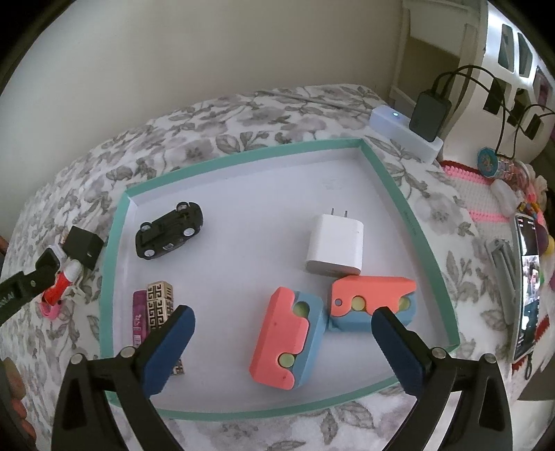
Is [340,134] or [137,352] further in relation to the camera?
[340,134]

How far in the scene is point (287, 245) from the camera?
0.18 m

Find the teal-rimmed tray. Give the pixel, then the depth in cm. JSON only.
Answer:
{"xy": [236, 156], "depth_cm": 20.7}

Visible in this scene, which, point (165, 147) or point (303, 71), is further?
point (303, 71)

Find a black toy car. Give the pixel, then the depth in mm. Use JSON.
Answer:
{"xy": [170, 231], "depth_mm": 171}

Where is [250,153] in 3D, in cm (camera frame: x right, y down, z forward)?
(-3.2, -9.5, 20.8)

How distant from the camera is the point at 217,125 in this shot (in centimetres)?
29.0

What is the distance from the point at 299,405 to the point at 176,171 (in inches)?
9.56

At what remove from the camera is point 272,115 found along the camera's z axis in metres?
0.29

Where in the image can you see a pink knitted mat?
[486,215]

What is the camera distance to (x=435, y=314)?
0.454 ft

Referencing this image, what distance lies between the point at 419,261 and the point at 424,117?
193mm

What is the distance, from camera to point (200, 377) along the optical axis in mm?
136

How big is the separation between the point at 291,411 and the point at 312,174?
0.711ft

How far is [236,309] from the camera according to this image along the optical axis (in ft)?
0.53

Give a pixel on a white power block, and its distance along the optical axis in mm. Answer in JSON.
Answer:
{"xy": [402, 132], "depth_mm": 233}

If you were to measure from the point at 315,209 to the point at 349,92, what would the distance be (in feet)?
1.04

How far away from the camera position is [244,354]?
0.14 metres

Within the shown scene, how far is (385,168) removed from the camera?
7.29 inches

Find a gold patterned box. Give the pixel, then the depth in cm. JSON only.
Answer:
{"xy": [160, 305], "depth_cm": 14.9}

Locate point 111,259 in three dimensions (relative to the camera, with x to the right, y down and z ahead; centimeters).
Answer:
(-17.1, 1.5, 16.5)

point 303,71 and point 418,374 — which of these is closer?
point 418,374

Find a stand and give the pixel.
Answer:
[503,287]
